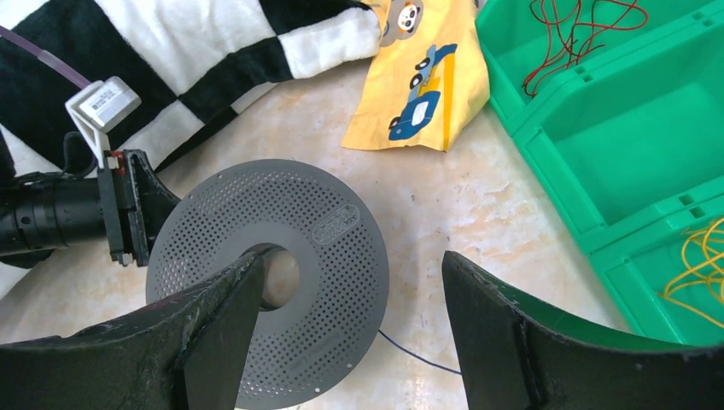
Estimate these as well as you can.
farther of pixel (180, 273) and pixel (329, 53) - Pixel (329, 53).
farther of pixel (152, 133) and pixel (606, 189) - Pixel (152, 133).
farther of pixel (511, 258) and pixel (442, 167) - Pixel (442, 167).
pixel (129, 154) distance to camera - 302 millimeters.
